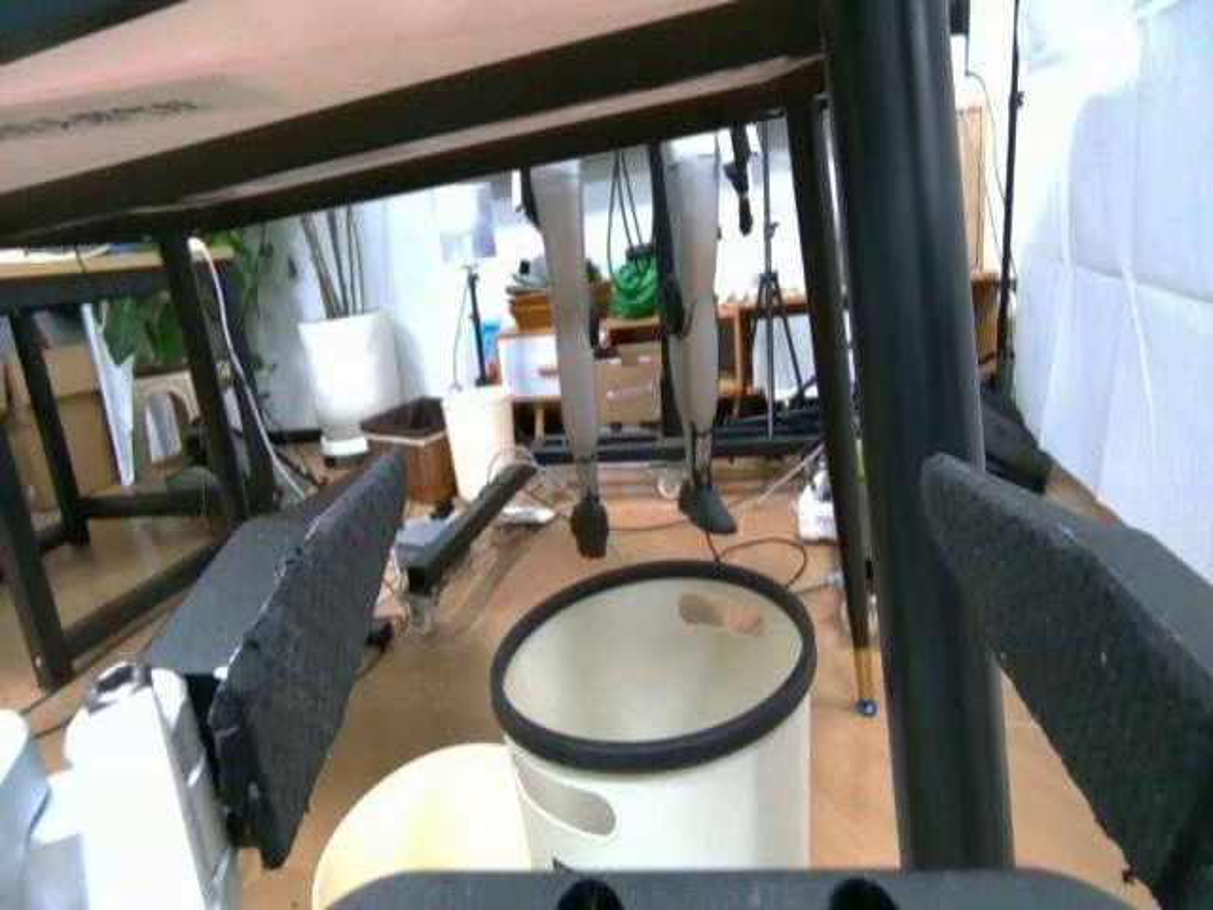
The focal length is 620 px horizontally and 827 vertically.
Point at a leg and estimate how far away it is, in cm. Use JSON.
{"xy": [886, 52], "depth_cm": 21.3}
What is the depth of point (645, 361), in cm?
214.6
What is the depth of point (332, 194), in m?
1.010
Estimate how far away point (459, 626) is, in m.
1.457
